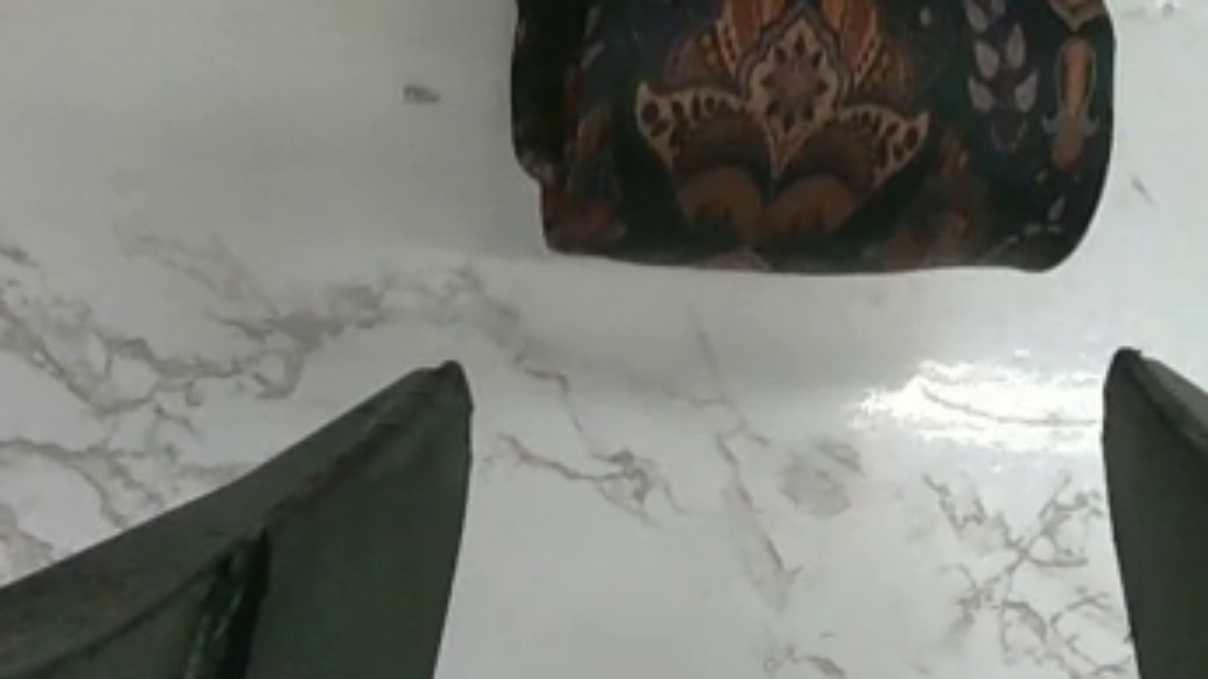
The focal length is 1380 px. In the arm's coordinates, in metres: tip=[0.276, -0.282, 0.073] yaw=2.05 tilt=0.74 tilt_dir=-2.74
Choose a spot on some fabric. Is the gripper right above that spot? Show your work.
Fabric: at (796, 61)
Where the gripper would land: (759, 290)
Error right in the image ≈ 0.002 m
Error up in the image ≈ 0.036 m
Image right, in the arm's axes = (cos(yaw), sin(yaw)) = (cos(2.05), sin(2.05)) = (-0.461, 0.887)
Image up, in the arm's axes = (-sin(yaw), cos(yaw)) = (-0.887, -0.461)
Move = error right · image right + error up · image up = 0.002 · (-0.461, 0.887) + 0.036 · (-0.887, -0.461) = (-0.033, -0.015) m
Goal = tip + move = (0.276, -0.282) + (-0.033, -0.015) = (0.243, -0.297) m
Length of the move = √((-0.033)² + (-0.015)²) = 0.036 m
Lined up (within 0.02 m)? 0.036 ≥ 0.02, so no
